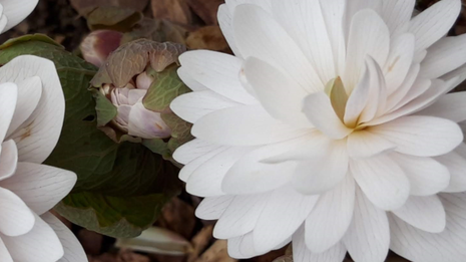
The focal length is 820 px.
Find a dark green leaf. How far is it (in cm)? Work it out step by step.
Pixel: (112, 212)
Opposite edges: (56, 210), (159, 213)
Span in the image = √((159 − 56)² + (213 − 210)²) = 103 px
True span ≈ 1.9 cm
Distance from the camera = focal length × true span / span in the image = 820 × 1.9 / 103 = 15.1 cm
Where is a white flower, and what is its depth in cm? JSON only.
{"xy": [340, 121], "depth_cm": 11.5}
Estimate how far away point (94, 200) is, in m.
0.15
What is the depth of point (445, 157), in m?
0.11
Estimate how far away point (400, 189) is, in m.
0.11
